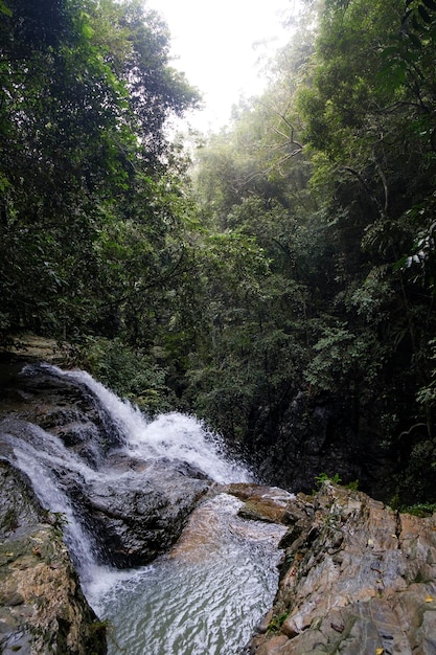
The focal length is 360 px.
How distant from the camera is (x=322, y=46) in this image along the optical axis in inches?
274

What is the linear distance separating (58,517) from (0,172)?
457cm

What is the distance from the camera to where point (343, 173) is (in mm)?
8867

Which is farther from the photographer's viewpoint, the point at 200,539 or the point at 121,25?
the point at 121,25

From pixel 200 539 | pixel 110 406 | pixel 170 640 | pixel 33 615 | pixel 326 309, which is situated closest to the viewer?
pixel 33 615

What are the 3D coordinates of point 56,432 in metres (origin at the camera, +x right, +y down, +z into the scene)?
(-2.67, 1.74, 6.03)

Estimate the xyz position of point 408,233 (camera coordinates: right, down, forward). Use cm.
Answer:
(393, -193, 752)

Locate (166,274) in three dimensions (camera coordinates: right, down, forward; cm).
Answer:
(-103, -106, 729)

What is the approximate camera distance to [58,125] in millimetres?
5141

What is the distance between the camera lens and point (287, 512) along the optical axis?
4797 mm

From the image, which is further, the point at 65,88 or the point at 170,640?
the point at 65,88

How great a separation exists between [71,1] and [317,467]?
33.1 ft

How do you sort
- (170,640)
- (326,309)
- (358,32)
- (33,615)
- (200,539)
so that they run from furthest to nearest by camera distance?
(326,309)
(358,32)
(200,539)
(170,640)
(33,615)

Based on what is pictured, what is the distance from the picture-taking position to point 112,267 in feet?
20.0

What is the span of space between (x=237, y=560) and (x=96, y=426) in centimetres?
376

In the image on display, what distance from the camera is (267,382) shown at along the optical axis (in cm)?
1062

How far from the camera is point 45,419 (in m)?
6.13

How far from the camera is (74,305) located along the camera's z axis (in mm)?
5324

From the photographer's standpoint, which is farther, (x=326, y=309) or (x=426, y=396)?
(x=326, y=309)

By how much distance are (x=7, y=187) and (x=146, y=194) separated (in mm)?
2140

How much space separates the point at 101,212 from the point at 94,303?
59.6 inches

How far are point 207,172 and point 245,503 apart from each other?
1239 centimetres

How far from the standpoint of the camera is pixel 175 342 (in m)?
14.9
